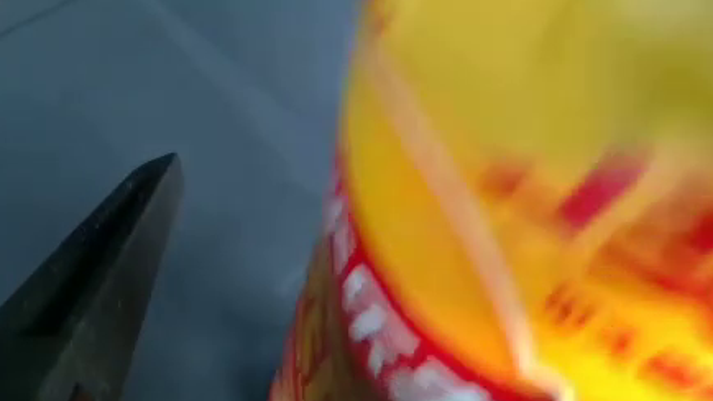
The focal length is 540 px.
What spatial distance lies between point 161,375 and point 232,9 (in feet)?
0.56

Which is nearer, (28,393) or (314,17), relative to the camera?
(28,393)

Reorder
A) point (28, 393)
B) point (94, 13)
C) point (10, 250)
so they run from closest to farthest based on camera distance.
1. point (28, 393)
2. point (10, 250)
3. point (94, 13)

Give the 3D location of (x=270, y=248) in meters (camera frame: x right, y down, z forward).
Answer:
(-0.035, 0.019, 0.217)

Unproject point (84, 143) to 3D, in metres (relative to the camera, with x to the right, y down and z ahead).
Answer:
(-0.110, -0.023, 0.217)

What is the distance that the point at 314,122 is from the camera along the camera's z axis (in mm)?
246

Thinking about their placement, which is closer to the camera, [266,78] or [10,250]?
[10,250]

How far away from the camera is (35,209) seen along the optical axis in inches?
7.97

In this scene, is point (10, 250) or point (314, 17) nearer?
point (10, 250)

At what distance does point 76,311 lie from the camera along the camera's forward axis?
0.265 ft

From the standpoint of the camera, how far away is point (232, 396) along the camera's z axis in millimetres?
194

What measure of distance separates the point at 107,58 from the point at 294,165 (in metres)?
0.09

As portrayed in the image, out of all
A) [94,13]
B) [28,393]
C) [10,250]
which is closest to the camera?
[28,393]

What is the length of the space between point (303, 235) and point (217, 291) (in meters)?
0.04

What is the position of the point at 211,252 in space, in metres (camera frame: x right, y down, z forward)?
(-0.057, 0.020, 0.212)

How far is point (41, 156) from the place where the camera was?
0.21 m

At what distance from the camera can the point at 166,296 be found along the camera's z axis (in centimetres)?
20.1

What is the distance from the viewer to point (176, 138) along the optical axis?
227 millimetres

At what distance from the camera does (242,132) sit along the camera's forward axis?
0.23 m

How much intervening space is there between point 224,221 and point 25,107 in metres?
0.09

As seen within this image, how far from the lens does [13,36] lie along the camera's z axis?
225 millimetres

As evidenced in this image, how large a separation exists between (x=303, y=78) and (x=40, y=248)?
13.2cm

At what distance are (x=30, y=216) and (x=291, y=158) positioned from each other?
103mm
